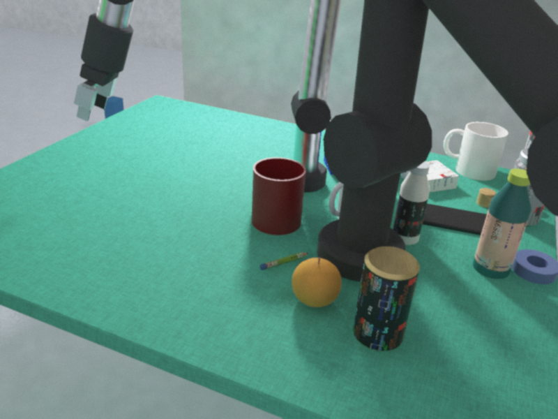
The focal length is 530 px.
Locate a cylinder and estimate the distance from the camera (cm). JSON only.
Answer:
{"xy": [485, 197], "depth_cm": 101.1}

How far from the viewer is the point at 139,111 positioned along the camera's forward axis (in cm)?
136.0

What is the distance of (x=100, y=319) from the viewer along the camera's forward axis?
2.303 feet

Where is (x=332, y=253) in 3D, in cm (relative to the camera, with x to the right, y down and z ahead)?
(8.0, 6.7, 80.2)

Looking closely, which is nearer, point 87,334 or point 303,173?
point 87,334

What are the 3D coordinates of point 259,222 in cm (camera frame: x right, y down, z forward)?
(-3.2, 2.2, 89.8)

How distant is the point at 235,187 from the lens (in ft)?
3.400

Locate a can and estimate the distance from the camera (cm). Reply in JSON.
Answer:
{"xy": [385, 297], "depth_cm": 63.2}

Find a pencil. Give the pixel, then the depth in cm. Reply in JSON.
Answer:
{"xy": [282, 260], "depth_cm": 82.3}

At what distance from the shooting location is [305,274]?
0.718 meters

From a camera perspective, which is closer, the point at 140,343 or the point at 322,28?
the point at 140,343

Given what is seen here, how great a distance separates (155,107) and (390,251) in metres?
0.917

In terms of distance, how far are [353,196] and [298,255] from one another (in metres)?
0.137

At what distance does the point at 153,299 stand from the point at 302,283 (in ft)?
0.685

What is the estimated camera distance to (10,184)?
998 millimetres

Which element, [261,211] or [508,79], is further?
[261,211]

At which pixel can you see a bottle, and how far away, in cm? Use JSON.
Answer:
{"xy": [412, 204], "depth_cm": 85.7}

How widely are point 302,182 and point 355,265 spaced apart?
0.172 m

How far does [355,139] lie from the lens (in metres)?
0.709

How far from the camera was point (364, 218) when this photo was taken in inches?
30.48

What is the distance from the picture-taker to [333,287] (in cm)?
71.6
